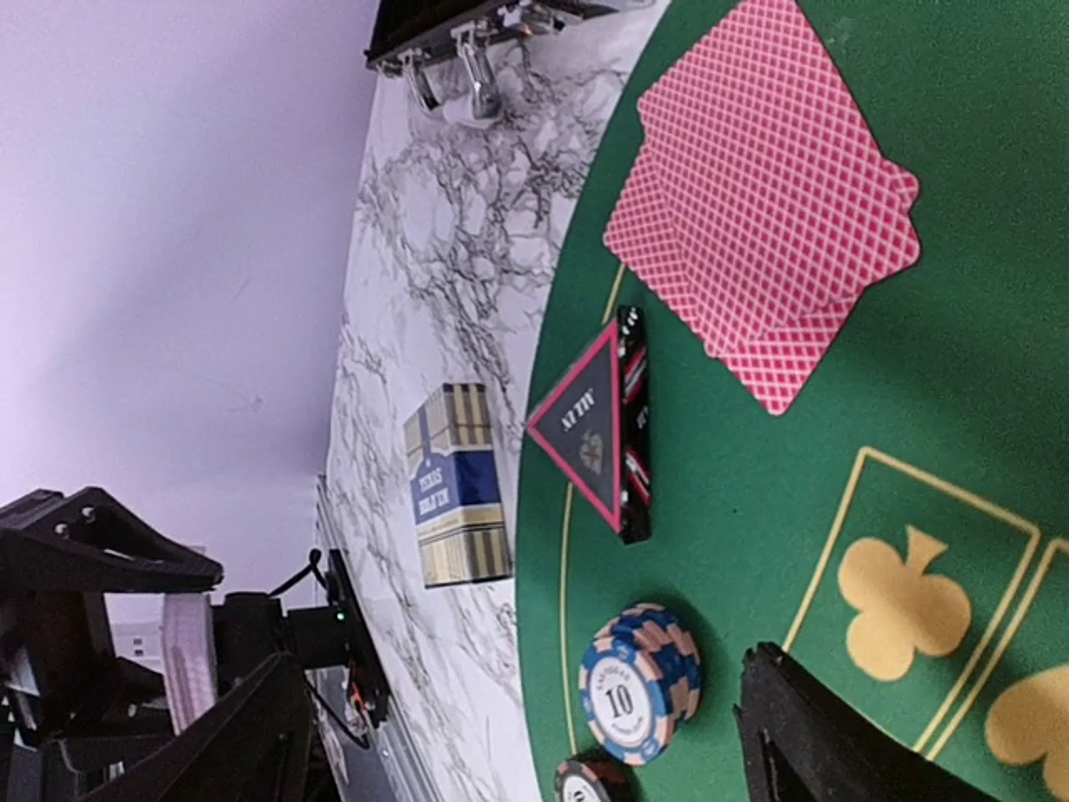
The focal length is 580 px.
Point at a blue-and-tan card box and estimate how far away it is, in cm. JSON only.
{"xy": [458, 510], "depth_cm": 24.3}
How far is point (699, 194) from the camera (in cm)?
14.5
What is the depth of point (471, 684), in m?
0.281
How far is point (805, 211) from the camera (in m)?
0.116
